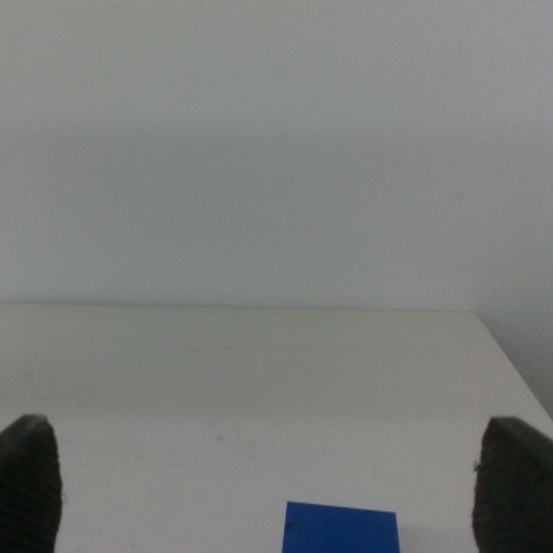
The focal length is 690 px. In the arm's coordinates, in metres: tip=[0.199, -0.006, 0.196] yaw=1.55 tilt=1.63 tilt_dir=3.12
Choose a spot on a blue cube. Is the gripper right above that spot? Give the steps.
Blue cube: pixel (343, 527)
Going straight down, the gripper lands: below the image
Offset right in the image: about 0.044 m
Offset up in the image: about 0.176 m
Image right, in the arm's axes = (cos(yaw), sin(yaw)) = (cos(1.55), sin(1.55)) = (0.021, 1.000)
Image up, in the arm's axes = (-sin(yaw), cos(yaw)) = (-1.000, 0.021)
Move = offset right * image right + offset up * image up = 0.044 * (0.021, 1.000) + 0.176 * (-1.000, 0.021) = (-0.175, 0.048) m
Goal = tip + move = (0.199, -0.006) + (-0.175, 0.048) = (0.024, 0.042) m
Distance to move = sqrt((-0.175)^2 + 0.048^2) = 0.181 m
Lined up (within 0.02 m)? 0.181 >= 0.02, so no
